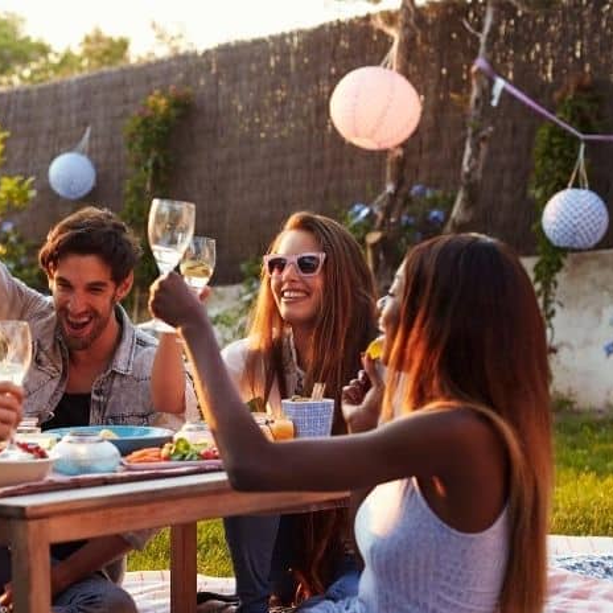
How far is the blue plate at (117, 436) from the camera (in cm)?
325.4
